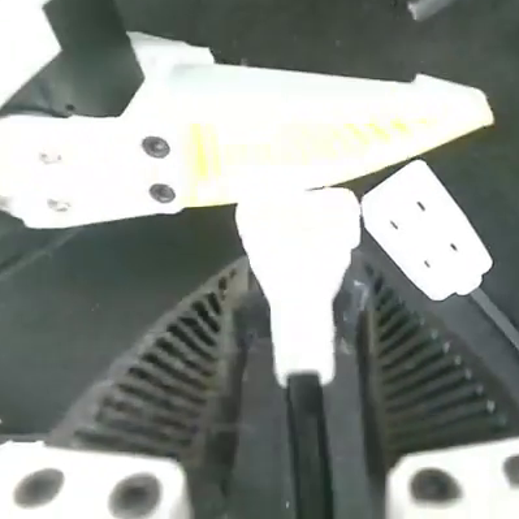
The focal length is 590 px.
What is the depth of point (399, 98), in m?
0.139
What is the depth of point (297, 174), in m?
0.136
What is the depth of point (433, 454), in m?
0.080
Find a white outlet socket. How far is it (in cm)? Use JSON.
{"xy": [428, 230], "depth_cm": 21.7}
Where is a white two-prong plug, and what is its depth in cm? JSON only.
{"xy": [298, 252], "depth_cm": 11.5}
